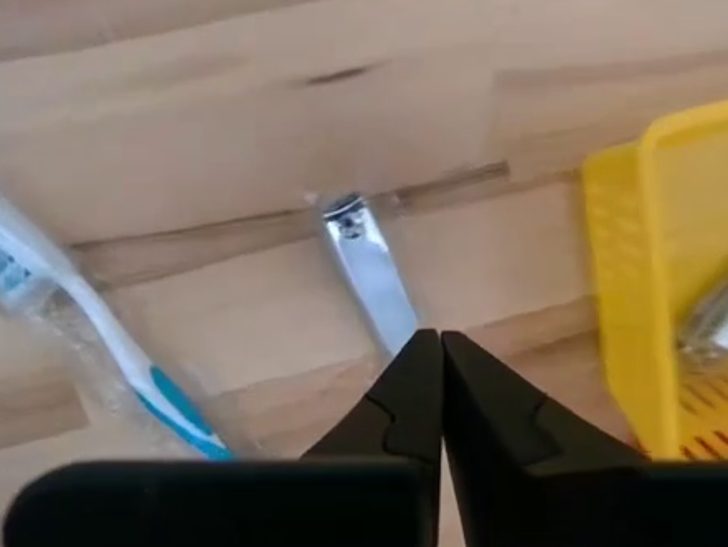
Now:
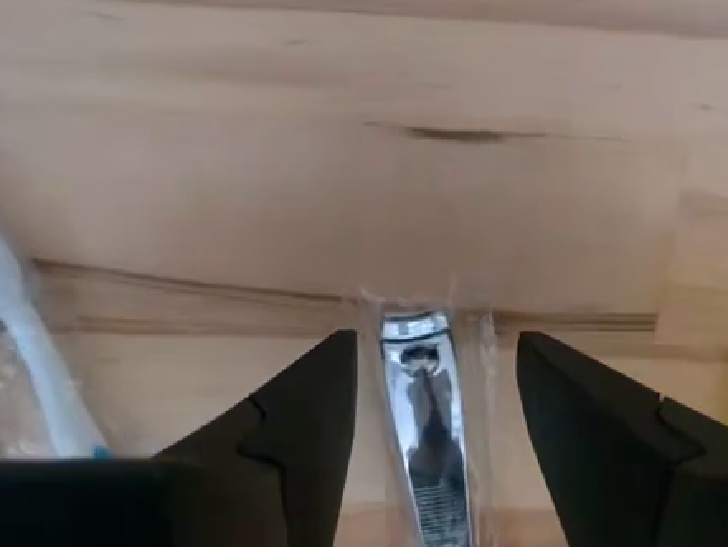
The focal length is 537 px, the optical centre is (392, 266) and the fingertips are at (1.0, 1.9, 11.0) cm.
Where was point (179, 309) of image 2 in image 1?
[180, 252]
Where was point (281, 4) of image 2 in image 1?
[194, 23]
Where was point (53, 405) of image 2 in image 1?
[115, 342]
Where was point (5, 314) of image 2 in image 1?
[65, 281]
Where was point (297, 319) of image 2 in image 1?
[265, 234]
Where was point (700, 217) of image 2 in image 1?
[513, 88]
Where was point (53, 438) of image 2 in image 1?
[121, 365]
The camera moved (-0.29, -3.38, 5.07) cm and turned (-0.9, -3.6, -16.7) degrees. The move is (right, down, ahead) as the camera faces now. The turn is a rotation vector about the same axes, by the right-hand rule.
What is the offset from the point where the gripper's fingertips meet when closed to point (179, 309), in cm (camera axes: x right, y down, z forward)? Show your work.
Match in image 1: (180, 252)
Lens distortion: small
Corrected for the turn = (180, 252) rotated by (0.9, 3.6, 16.7) degrees = (231, 190)
Disparity in y = 190 - 309 = -119 px
Pixels from centre = 190 - 266 = -76 px
Depth = (focal length * move down - pixels from centre * move ahead) / disparity = (537 * (-3.38) - (-76) * 5.07) / (-119) = (-1815.06 - (-385.32)) / (-119) = -1429.74 / (-119) = 12.0 cm
Right of the camera = (x - centre x) * depth / focal length = (179 - 392) * 12.0 / 537 = -4.8 cm
Down from the camera = (y - centre y) * depth / focal length = (309 - 266) * 12.0 / 537 = 1.0 cm
Offset = (right, down, depth) - fingertips = (-4.8, 1.0, 12.0) - (1.0, 1.9, 11.0) = (-5.8, -0.9, 1.0) cm
Would closing now pinch that exact spot? no
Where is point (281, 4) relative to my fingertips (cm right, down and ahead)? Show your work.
Match in image 1: (194, 23)
Lens distortion: small, but the shift is too small to rely on once the turn is undone
Estimated depth: about 9.9 cm
Right of the camera = (x - centre x) * depth / focal length = (281 - 392) * 9.9 / 537 = -2.0 cm
Down from the camera = (y - centre y) * depth / focal length = (4 - 266) * 9.9 / 537 = -4.8 cm
Offset = (right, down, depth) - fingertips = (-2.0, -4.8, 9.9) - (1.0, 1.9, 11.0) = (-3.0, -6.7, -1.1) cm
Would closing now pinch that exact spot? no
